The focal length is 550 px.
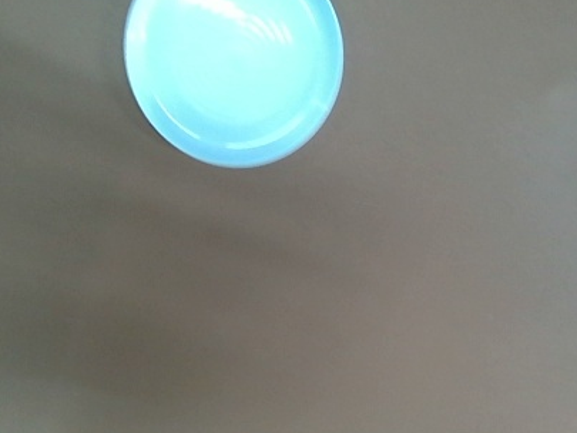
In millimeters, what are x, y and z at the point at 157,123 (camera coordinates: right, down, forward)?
(-115, -81, 491)

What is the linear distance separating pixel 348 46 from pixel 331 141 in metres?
0.087

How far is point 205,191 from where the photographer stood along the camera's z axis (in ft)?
1.733

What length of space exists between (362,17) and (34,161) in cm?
31.9

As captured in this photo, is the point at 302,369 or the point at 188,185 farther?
the point at 302,369

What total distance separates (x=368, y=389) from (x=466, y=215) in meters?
0.230

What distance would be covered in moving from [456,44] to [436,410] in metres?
0.423

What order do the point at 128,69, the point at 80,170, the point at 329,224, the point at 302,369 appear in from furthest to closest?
the point at 302,369, the point at 329,224, the point at 80,170, the point at 128,69

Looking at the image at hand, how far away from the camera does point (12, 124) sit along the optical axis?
48.1cm

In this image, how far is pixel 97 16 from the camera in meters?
0.468

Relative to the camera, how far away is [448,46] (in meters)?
0.525

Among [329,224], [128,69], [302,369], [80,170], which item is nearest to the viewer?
[128,69]

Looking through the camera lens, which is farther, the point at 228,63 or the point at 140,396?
the point at 140,396

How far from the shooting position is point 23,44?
464 mm

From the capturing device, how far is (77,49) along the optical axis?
1.549 ft

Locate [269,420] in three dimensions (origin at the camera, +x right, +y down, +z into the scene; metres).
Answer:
(-0.022, 0.237, 0.624)

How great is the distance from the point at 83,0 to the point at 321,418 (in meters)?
0.494

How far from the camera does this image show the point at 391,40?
515 millimetres

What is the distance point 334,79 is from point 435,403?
16.04 inches

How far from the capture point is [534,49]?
541 millimetres

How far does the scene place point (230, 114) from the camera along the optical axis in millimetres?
508

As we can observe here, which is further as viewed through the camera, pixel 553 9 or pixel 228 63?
pixel 553 9

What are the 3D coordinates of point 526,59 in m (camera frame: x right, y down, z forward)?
(0.230, -0.152, 0.543)
